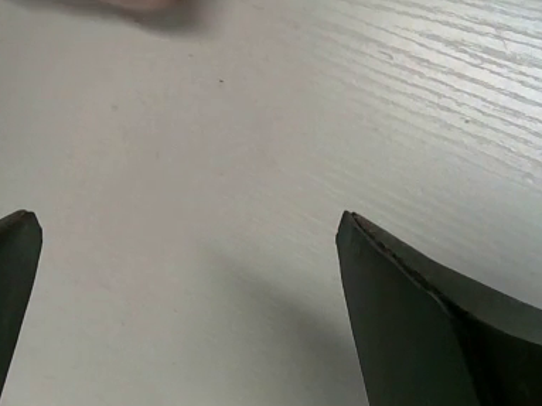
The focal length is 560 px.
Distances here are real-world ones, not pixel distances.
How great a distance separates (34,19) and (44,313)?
187 mm

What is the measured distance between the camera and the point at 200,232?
285 mm

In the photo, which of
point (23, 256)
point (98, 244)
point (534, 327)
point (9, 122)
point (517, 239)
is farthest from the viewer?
point (9, 122)

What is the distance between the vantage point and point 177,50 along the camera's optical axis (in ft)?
0.947

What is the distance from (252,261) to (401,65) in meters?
0.113

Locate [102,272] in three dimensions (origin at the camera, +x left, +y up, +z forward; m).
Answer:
(0.097, -0.040, 0.313)

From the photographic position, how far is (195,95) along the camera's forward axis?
284 millimetres

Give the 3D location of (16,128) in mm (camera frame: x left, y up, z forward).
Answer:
(166, 48, 343)

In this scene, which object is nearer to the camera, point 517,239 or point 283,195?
point 517,239

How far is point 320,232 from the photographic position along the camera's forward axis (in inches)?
10.16

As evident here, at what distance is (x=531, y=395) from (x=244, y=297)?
21.4cm

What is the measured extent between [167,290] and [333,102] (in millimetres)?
131

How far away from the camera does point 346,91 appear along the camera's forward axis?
251mm

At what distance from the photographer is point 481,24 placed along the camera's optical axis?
227 millimetres

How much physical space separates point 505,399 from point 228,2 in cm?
24.4

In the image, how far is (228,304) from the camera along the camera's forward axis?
0.916ft

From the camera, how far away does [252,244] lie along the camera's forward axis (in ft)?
0.894

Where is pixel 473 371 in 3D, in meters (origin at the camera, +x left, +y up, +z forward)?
(-0.027, -0.023, 0.080)

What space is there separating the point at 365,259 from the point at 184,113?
7.18 inches

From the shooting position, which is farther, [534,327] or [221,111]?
[221,111]

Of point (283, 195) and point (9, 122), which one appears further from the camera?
point (9, 122)

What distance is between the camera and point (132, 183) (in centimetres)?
30.3

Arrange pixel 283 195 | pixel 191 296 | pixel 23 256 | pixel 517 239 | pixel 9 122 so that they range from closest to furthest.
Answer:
pixel 23 256
pixel 517 239
pixel 283 195
pixel 191 296
pixel 9 122
